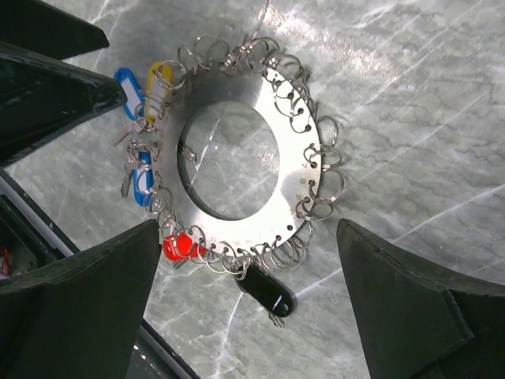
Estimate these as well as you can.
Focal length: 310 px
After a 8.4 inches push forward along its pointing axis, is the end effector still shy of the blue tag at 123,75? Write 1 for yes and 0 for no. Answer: 0
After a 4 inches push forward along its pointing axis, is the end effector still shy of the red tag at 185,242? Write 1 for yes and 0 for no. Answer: 0
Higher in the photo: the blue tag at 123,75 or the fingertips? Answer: The blue tag at 123,75.
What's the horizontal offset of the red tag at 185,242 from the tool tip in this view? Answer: 5.5 centimeters left.
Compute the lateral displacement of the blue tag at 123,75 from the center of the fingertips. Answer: 10.9 centimeters left.
